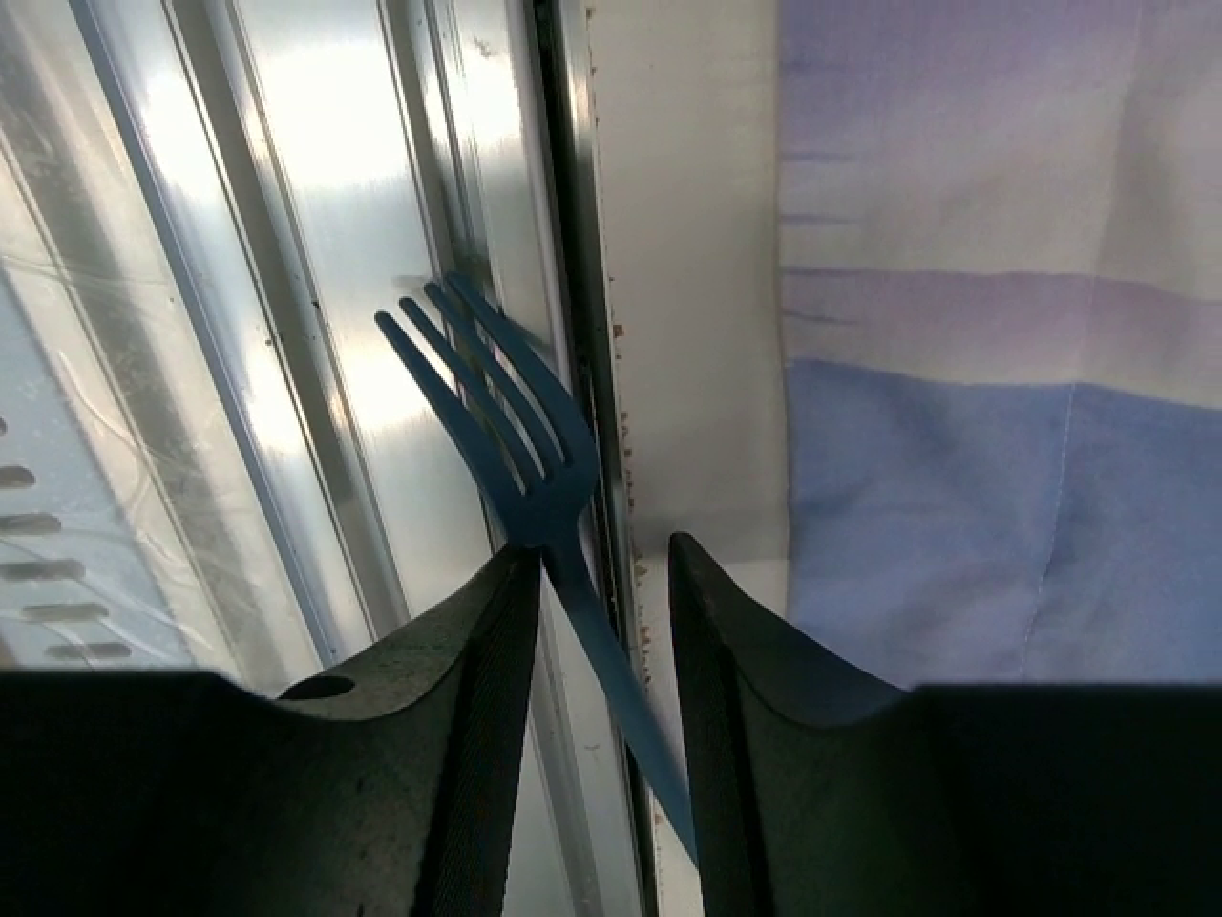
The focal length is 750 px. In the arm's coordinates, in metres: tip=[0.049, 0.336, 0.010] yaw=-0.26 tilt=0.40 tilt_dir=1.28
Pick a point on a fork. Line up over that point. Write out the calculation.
Fork: at (537, 486)
Spot straight below the gripper: (600, 548)
Error right in the image ~ -0.010 m
Error up in the image ~ 0.019 m
Image right, in the arm's axes = (cos(yaw), sin(yaw)) = (cos(-0.26), sin(-0.26)) = (0.966, -0.257)
Image up, in the arm's axes = (-sin(yaw), cos(yaw)) = (0.257, 0.966)
Move = error right * image right + error up * image up = -0.010 * (0.966, -0.257) + 0.019 * (0.257, 0.966) = (-0.005, 0.021) m
Goal = tip + move = (0.049, 0.336) + (-0.005, 0.021) = (0.044, 0.357) m
Distance to move = sqrt((-0.005)**2 + 0.021**2) = 0.022 m
Lined up already (within 0.02 m)? 0.022 >= 0.02, so no
